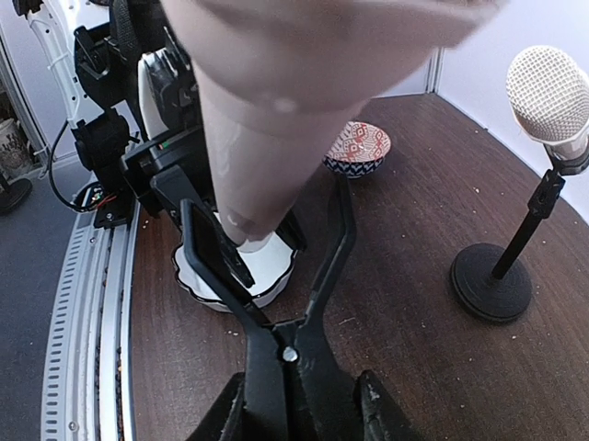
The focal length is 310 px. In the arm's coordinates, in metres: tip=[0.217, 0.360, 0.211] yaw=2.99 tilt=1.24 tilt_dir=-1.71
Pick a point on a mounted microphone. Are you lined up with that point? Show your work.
Mounted microphone: at (547, 83)
Where the gripper would land if lowered vertically: (304, 385)
Error right in the picture ≈ 0.115 m
Error up in the picture ≈ 0.084 m
Picture right, in the arm's axes = (cos(yaw), sin(yaw)) = (cos(2.99), sin(2.99)) = (-0.989, 0.151)
Picture up, in the arm's axes = (-sin(yaw), cos(yaw)) = (-0.151, -0.989)
Move = error right · picture right + error up · picture up = 0.115 · (-0.989, 0.151) + 0.084 · (-0.151, -0.989) = (-0.126, -0.066) m
Goal = tip + move = (0.217, 0.360) + (-0.126, -0.066) = (0.091, 0.294) m
Length of the move = √((-0.126)² + (-0.066)²) = 0.142 m
Lined up (within 0.02 m)? 0.142 ≥ 0.02, so no
